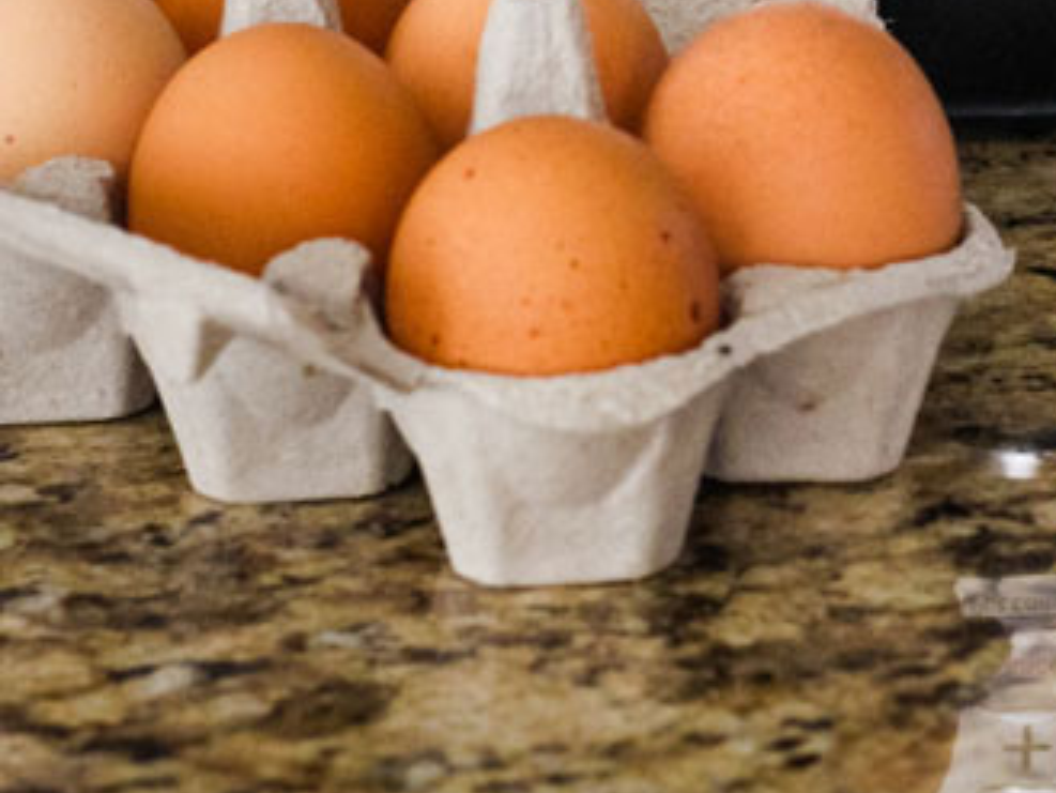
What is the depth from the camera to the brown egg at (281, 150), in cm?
107.9
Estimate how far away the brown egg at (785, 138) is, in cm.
107.9
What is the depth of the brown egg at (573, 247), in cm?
104.7
